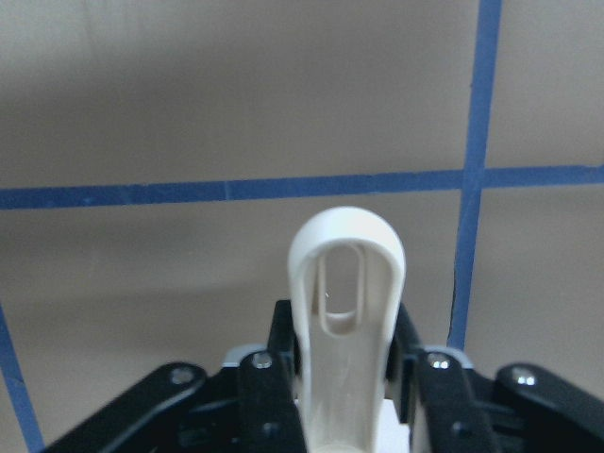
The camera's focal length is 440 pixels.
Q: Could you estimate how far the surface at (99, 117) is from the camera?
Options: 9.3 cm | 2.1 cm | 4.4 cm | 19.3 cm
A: 19.3 cm
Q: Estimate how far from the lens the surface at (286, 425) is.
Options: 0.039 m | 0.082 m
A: 0.082 m
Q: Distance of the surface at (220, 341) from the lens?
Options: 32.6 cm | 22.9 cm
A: 22.9 cm
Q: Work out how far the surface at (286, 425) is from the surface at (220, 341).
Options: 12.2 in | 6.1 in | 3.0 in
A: 6.1 in
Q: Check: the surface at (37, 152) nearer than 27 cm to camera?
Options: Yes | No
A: Yes
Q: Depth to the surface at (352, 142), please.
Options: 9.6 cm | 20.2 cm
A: 20.2 cm
